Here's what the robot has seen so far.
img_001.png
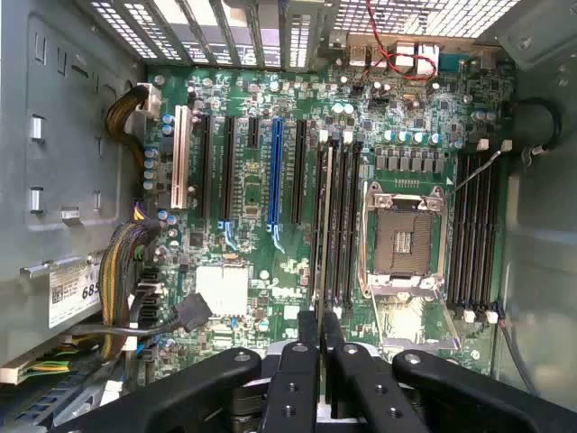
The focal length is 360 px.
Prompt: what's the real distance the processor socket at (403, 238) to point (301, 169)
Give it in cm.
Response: 10.9 centimeters

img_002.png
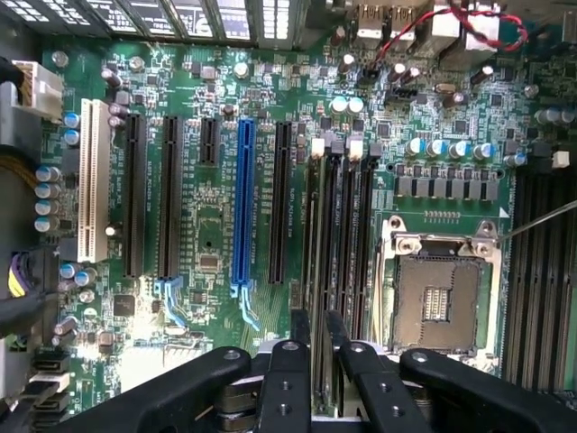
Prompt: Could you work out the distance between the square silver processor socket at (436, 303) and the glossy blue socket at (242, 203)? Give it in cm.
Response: 12.9 centimeters

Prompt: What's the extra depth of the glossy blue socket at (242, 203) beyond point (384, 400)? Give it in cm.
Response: 12.0 centimeters

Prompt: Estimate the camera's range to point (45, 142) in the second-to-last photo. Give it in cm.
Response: 19.6 centimeters

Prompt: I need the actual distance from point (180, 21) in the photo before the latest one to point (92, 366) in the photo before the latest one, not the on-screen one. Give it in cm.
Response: 24.4 centimeters

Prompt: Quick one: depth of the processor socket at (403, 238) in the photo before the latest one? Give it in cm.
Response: 31.4 centimeters

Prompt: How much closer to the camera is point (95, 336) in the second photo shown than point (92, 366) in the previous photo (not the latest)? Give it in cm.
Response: 4.7 centimeters

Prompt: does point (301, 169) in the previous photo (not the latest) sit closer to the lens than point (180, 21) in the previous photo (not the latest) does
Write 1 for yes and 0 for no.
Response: 0

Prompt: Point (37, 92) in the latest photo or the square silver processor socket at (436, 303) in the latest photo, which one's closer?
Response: point (37, 92) in the latest photo

